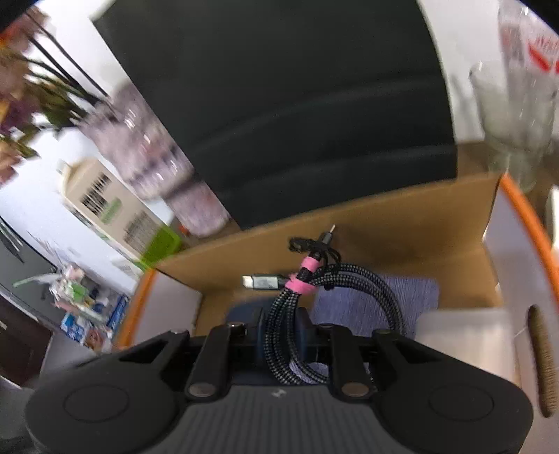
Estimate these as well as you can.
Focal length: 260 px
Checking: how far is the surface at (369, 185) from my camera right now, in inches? 9 inches.
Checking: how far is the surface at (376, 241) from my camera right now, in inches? 7 inches.
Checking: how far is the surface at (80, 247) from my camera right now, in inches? 39 inches.
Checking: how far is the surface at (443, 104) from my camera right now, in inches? 5 inches.
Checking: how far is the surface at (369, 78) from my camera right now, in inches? 6 inches.
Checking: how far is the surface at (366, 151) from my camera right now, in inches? 8 inches.
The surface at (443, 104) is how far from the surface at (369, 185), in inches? 4 inches.
